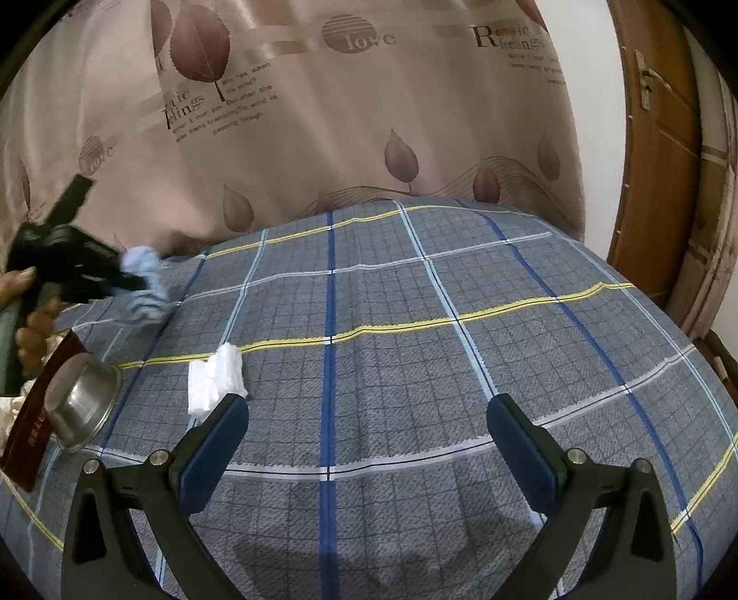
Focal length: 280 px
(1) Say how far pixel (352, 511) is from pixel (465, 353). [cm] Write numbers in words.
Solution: Thirteen centimetres
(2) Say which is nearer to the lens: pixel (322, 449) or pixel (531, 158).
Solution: Pixel (322, 449)
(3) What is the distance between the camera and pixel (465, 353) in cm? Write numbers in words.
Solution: Nineteen centimetres
